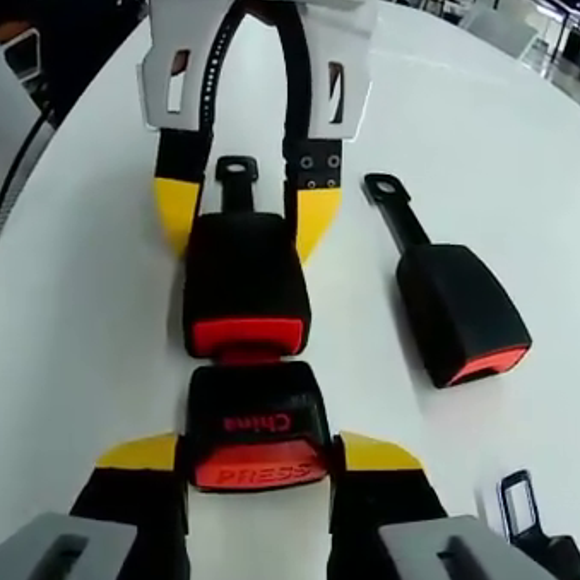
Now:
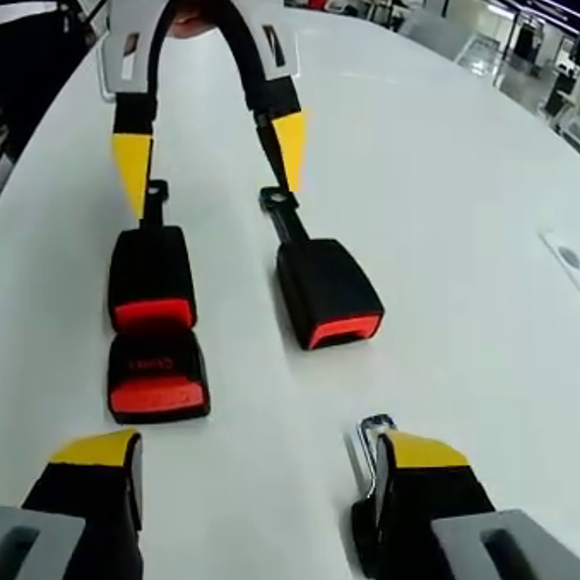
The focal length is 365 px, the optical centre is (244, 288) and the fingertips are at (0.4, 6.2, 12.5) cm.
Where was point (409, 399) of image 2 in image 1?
[538, 446]
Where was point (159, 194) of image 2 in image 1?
[246, 173]
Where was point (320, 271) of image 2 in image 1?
[461, 289]
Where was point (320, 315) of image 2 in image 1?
[470, 348]
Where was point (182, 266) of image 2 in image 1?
[292, 273]
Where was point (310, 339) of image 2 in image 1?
[452, 376]
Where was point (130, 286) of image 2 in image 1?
[217, 295]
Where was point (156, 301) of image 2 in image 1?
[257, 319]
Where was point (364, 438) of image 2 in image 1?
[503, 499]
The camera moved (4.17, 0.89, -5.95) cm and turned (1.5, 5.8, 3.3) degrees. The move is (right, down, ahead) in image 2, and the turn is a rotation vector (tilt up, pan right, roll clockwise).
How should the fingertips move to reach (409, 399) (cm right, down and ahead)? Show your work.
Same point in image 1: (538, 446)
Lens distortion: too large to triangulate
Depth by eye ≈ 20.2 cm
Right of the camera ≈ 10.2 cm
Down from the camera ≈ 6.8 cm
From the fingertips = (right, down, depth) - fingertips = (10.2, 6.8, 20.2) - (0.4, 6.2, 12.5) = (9.8, 0.6, 7.7) cm
Between the fingers? no
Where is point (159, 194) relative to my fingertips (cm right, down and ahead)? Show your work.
Same point in image 1: (246, 173)
Lens distortion: small
Corrected for the turn = (246, 173) rotated by (-1.5, -5.8, -3.3) degrees = (203, 184)
Parallax in x = 203 - 159 = 44 px
Pixels from centre = 203 - 244 = -41 px
Depth = (focal length * move right - pixels from centre * move ahead) / parallax = (365 * 4.17 - (-41) * (-5.95)) / 44 = (1522.05 - 243.95) / 44 = 1278.1 / 44 = 29.0 cm
Right of the camera ≈ -7.0 cm
Down from the camera ≈ -7.9 cm
From the fingertips = (right, down, depth) - fingertips = (-7.0, -7.9, 29.0) - (0.4, 6.2, 12.5) = (-7.4, -14.1, 16.5) cm
Between the fingers? no
